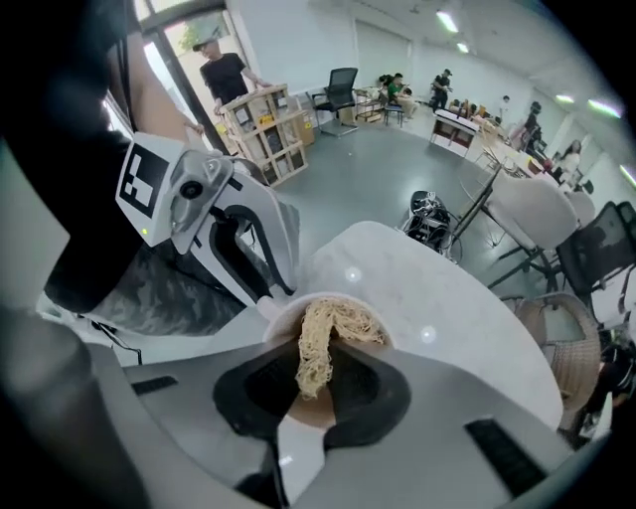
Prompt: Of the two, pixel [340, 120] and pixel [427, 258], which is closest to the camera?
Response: pixel [427, 258]

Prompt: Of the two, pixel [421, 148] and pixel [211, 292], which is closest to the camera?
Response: pixel [211, 292]

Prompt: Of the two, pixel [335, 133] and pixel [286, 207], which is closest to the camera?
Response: pixel [286, 207]

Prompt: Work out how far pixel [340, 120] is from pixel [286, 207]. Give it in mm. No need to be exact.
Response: 2981 millimeters

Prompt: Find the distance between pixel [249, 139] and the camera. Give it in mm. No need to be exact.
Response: 1019 millimeters

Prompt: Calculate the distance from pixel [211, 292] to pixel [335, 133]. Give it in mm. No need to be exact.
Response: 2472 millimeters

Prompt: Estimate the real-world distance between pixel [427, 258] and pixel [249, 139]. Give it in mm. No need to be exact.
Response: 1519 millimeters

